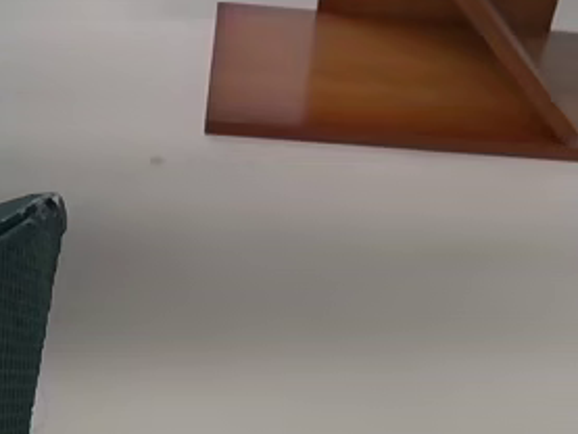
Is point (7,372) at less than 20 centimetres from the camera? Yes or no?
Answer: Yes
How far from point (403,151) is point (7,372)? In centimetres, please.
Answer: Around 36.0 centimetres
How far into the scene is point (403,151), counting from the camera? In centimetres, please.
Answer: Around 42.8 centimetres
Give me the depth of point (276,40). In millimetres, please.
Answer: Around 508 millimetres
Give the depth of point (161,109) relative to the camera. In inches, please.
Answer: Around 17.2 inches
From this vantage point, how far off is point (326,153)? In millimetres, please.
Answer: Around 418 millimetres
